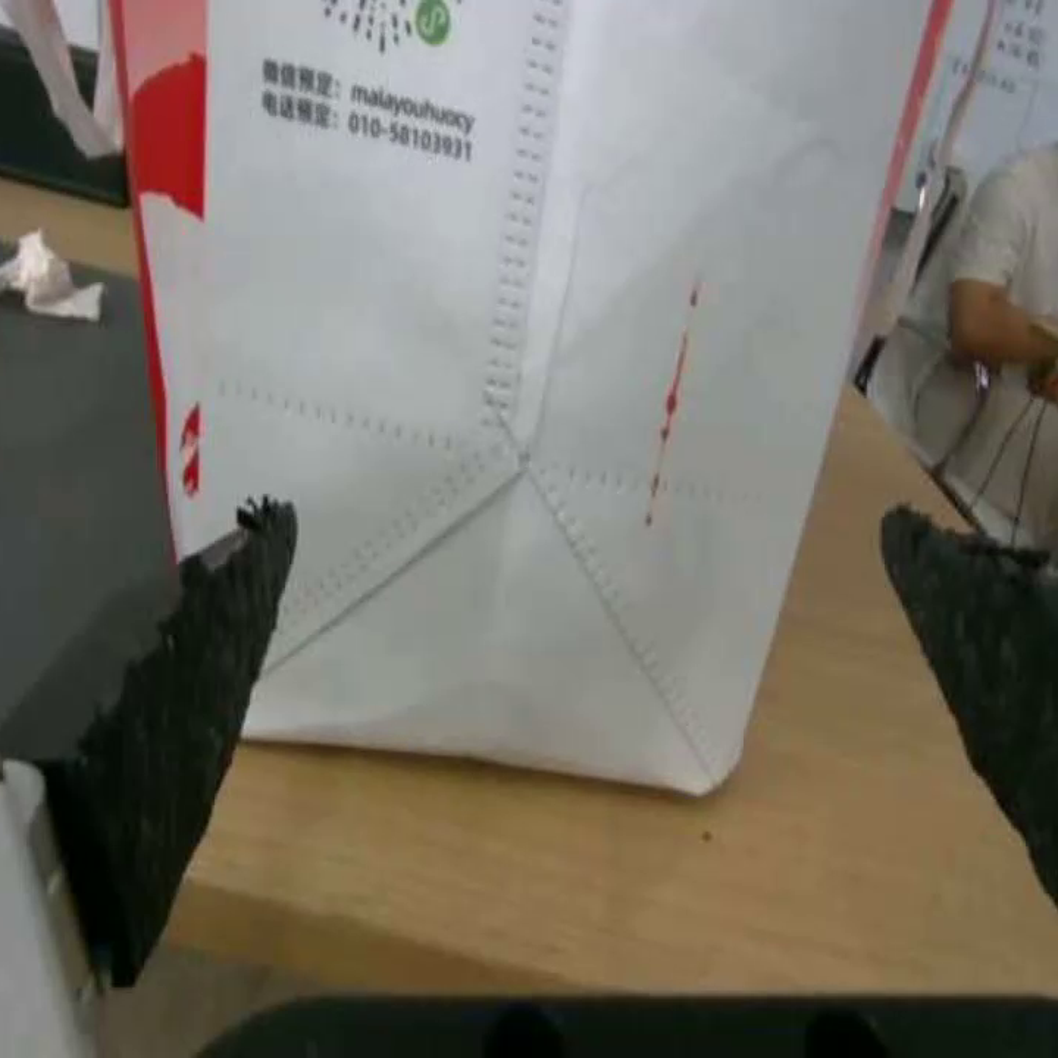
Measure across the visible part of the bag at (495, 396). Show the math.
Physical size ≈ 21.4 cm
Endpoints: (156, 396), (836, 396)
Size in pixels = 836 - 156 = 680 px
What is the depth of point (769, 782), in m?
0.29
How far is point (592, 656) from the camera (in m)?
0.24
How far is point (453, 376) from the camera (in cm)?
21.2
